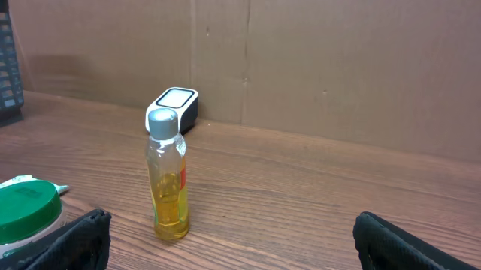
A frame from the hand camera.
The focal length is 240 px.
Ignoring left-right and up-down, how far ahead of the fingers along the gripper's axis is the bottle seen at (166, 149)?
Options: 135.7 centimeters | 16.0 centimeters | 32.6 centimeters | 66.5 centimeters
16.0 centimeters
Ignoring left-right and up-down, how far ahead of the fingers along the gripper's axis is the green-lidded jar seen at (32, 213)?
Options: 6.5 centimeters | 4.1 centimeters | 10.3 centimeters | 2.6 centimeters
10.3 centimeters
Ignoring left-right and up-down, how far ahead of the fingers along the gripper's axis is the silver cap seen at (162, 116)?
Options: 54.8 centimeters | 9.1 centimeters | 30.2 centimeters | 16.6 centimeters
16.6 centimeters
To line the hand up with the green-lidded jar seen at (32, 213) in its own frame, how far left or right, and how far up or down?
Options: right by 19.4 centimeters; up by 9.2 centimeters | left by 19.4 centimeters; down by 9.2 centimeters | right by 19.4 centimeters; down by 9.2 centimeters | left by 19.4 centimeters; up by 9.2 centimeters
left by 19.4 centimeters; down by 9.2 centimeters
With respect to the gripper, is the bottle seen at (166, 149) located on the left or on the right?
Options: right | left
left
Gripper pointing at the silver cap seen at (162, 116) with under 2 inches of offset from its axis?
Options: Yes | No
No
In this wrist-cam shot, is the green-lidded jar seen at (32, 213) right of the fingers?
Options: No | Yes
No
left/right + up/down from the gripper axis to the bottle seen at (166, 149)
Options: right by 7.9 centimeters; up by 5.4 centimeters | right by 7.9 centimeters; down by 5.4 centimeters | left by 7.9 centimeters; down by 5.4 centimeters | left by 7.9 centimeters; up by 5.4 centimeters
left by 7.9 centimeters; down by 5.4 centimeters
